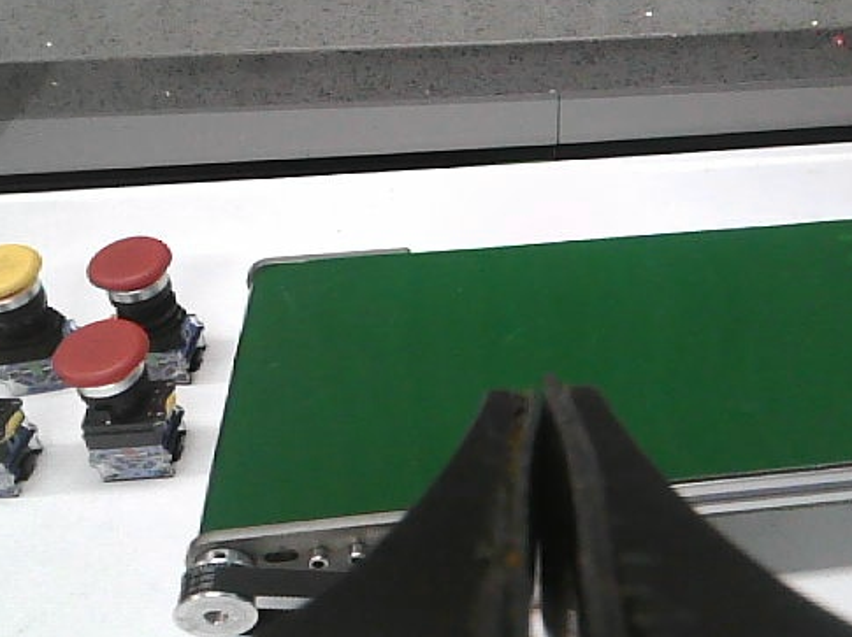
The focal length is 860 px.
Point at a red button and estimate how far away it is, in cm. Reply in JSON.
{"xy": [130, 264], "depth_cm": 41.6}
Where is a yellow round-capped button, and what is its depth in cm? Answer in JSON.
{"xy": [4, 269], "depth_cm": 41.3}
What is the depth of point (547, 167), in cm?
61.4
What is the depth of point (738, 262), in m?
0.42
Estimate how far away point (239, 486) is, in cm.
32.4
